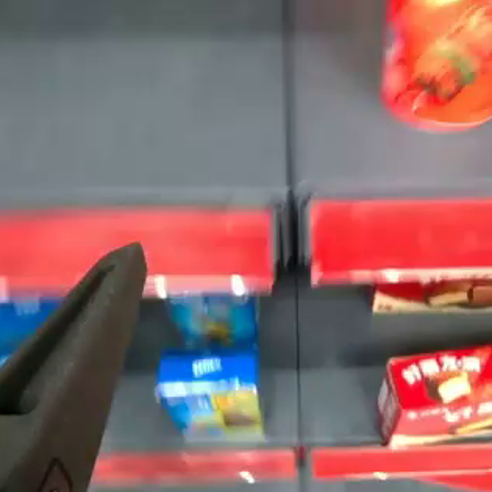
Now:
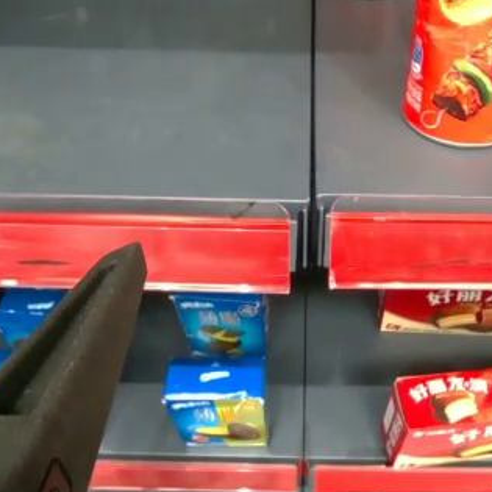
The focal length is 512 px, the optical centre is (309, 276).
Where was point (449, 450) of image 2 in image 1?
[443, 428]
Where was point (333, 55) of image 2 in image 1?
[310, 36]
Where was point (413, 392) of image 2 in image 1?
[406, 373]
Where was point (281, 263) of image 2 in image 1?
[265, 253]
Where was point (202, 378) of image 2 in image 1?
[194, 367]
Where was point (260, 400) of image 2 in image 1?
[253, 389]
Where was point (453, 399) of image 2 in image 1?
[446, 378]
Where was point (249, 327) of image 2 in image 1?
[240, 315]
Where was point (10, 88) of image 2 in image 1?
out of view
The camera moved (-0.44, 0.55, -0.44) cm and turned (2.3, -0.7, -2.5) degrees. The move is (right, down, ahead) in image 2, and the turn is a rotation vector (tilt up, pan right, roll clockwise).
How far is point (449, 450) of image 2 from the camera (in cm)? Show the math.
Same point in image 1: (443, 428)
Lens distortion: small
Corrected for the turn = (443, 428) rotated by (-2.3, 0.7, 2.5) degrees = (444, 457)
Parallax in y = 457 - 450 = 7 px, too small to triangulate
Depth ≈ 52.3 cm
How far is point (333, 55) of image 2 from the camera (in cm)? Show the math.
Same point in image 1: (310, 36)
Lens distortion: small
Corrected for the turn = (310, 36) rotated by (-2.3, 0.7, 2.5) degrees = (326, 61)
Parallax in x = 326 - 333 = -7 px, too small to triangulate
Depth ≈ 32.4 cm
